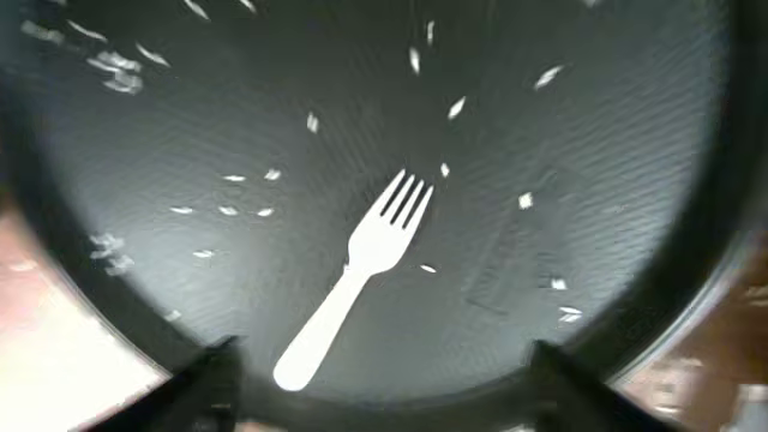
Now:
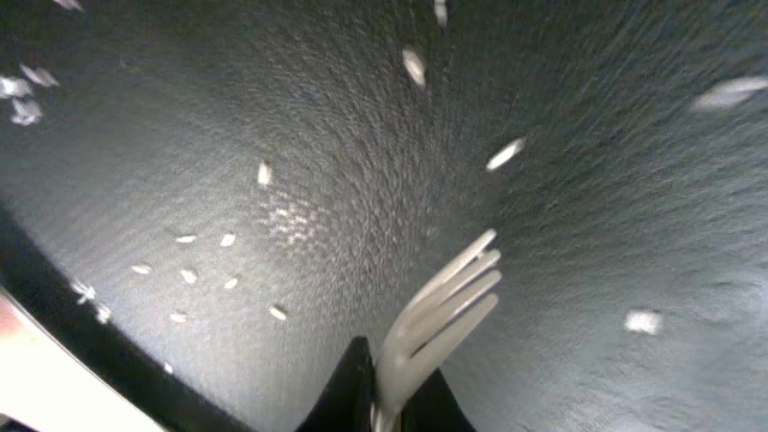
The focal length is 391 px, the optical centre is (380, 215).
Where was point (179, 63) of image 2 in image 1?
[264, 50]
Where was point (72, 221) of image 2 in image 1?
[132, 160]
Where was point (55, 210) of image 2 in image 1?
[120, 152]
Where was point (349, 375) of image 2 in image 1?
on the gripper
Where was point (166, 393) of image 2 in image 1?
[163, 322]
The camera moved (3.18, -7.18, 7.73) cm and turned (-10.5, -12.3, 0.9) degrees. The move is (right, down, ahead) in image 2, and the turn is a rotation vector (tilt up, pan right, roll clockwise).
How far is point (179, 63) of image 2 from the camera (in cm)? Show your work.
In image 1: (264, 50)
Lens distortion: small
Corrected for the turn = (264, 50) rotated by (10.5, 12.3, -0.9) degrees = (341, -32)
Parallax in x = 341 - 179 = 162 px
Pixels from centre = 341 - 380 = -39 px
Depth = (focal length * move right - pixels from centre * move ahead) / parallax = (391 * 3.18 - (-39) * 7.73) / 162 = (1243.38 - (-301.47)) / 162 = 1544.85 / 162 = 9.5 cm
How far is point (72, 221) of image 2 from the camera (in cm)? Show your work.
In image 1: (132, 160)
Lens distortion: small
Corrected for the turn = (132, 160) rotated by (10.5, 12.3, -0.9) degrees = (229, 97)
Parallax in x = 229 - 72 = 157 px
Pixels from centre = 229 - 380 = -151 px
Depth = (focal length * move right - pixels from centre * move ahead) / parallax = (391 * 3.18 - (-151) * 7.73) / 157 = (1243.38 - (-1167.23)) / 157 = 2410.61 / 157 = 15.4 cm
